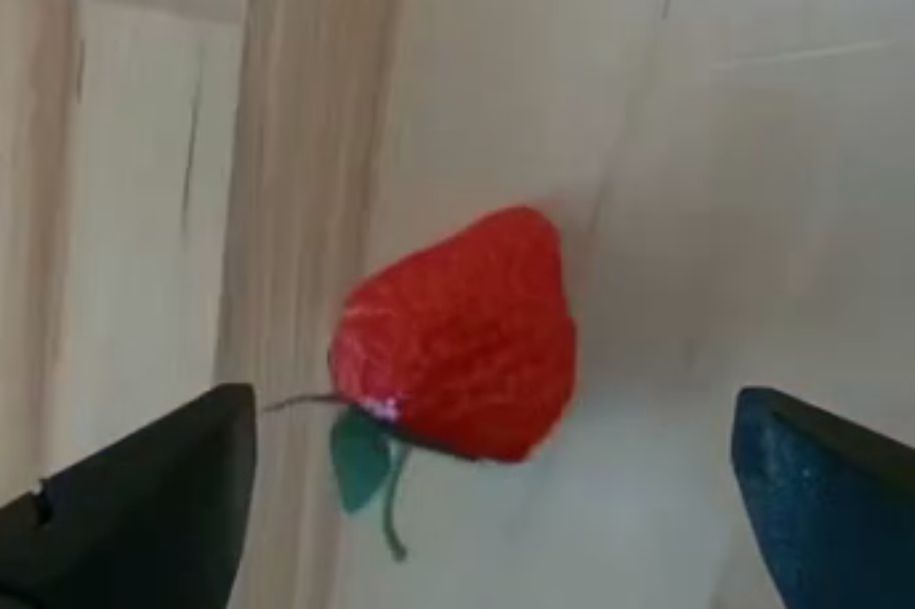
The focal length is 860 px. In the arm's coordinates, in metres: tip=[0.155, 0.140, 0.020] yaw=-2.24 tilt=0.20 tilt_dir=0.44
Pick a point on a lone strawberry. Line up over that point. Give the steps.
Lone strawberry: pixel (464, 341)
Spot straight below the gripper: (499, 421)
Gap right in the image ≈ -0.004 m
Gap up in the image ≈ 0.010 m
Image right, in the arm's axes = (cos(yaw), sin(yaw)) = (cos(-2.24), sin(-2.24)) = (-0.620, -0.784)
Image up, in the arm's axes = (-sin(yaw), cos(yaw)) = (0.784, -0.620)
Move = gap right * image right + gap up * image up = -0.004 * (-0.620, -0.784) + 0.010 * (0.784, -0.620) = (0.010, -0.003) m
New position = tip + move = (0.155, 0.140) + (0.010, -0.003) = (0.165, 0.137) m
Distance to move = sqrt(0.010^2 + (-0.003)^2) = 0.010 m
Lined up before the move (within 0.02 m)? 0.010 < 0.02, so yes
